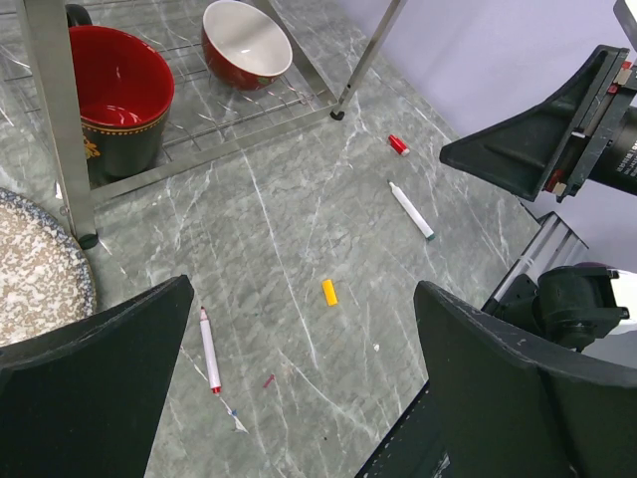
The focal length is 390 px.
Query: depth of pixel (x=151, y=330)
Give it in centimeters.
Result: Maybe 11.6 cm.
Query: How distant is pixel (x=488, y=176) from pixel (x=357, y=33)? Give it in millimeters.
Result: Around 572 mm, point to point.
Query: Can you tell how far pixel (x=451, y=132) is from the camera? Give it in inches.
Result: Approximately 28.1 in.
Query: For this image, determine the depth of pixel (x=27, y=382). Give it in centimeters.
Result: I'd say 6.7 cm.
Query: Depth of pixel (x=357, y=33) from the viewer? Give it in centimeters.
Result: Pixel (x=357, y=33) sits about 74.0 cm away.
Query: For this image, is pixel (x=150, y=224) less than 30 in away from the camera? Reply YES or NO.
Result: YES
